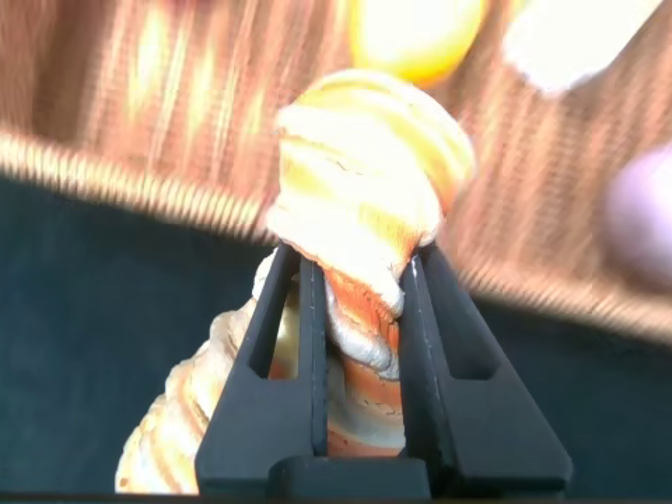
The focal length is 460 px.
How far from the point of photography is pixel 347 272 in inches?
3.72

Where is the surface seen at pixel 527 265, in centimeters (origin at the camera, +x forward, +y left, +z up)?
(23.4, -9.7, -0.7)

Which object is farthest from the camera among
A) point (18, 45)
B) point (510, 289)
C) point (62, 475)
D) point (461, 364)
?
point (62, 475)

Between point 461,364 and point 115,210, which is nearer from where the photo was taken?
point 461,364

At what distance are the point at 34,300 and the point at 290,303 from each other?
0.589 feet

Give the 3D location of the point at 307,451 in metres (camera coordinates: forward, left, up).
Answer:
(0.067, 0.004, -0.029)

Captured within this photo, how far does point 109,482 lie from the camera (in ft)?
0.707

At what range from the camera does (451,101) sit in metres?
0.233

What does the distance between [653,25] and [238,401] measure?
285 mm

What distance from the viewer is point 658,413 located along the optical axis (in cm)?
24.5

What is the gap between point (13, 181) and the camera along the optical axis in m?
0.214

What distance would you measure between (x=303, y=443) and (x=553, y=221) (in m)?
0.210

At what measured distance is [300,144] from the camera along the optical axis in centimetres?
10.1

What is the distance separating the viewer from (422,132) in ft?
0.321

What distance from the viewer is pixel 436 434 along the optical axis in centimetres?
7.1

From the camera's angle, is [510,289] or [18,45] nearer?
[510,289]

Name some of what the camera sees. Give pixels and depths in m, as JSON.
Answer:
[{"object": "bread", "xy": [357, 182], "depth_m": 0.096}]

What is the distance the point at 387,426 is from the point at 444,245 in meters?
0.137
